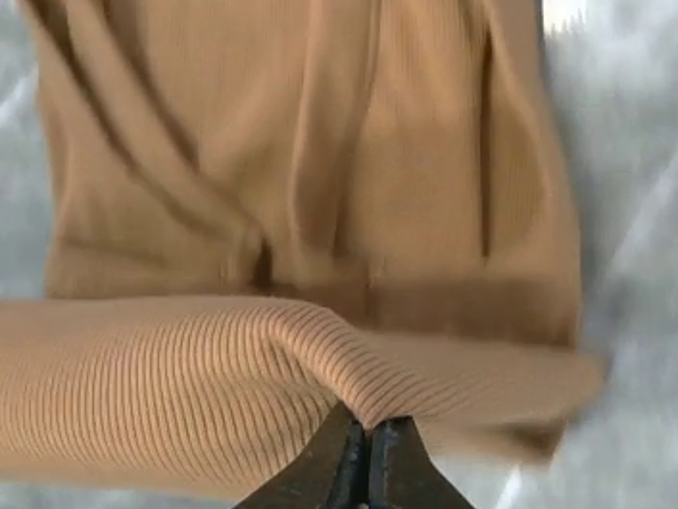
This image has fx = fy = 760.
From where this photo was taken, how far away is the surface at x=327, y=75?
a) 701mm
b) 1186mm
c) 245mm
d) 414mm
c
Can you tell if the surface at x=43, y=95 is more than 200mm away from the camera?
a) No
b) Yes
b
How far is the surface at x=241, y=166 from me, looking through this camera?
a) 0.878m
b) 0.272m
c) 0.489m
b
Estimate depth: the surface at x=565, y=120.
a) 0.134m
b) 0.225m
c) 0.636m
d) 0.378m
b
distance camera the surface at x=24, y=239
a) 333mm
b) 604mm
a
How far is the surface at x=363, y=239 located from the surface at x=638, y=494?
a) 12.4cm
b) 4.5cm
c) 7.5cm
a
